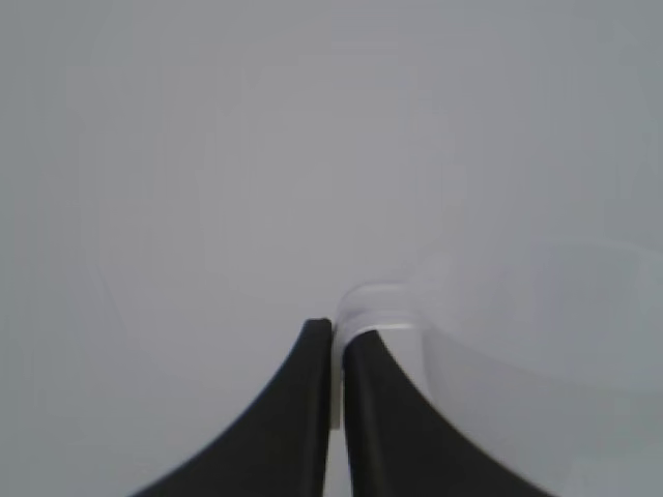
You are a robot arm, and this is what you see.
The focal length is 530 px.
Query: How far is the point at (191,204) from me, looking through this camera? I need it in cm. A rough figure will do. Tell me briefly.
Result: About 33 cm from the camera.
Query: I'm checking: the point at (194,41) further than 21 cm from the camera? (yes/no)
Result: yes
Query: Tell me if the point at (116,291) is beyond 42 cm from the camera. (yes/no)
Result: no
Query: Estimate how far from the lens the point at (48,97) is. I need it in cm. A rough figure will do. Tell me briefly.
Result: Around 33 cm.
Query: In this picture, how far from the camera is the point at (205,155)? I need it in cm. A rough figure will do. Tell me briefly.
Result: Roughly 33 cm.
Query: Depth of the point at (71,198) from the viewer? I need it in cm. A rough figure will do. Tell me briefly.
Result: About 33 cm from the camera.
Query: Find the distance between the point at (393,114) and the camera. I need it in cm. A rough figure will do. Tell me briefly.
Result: About 33 cm from the camera.
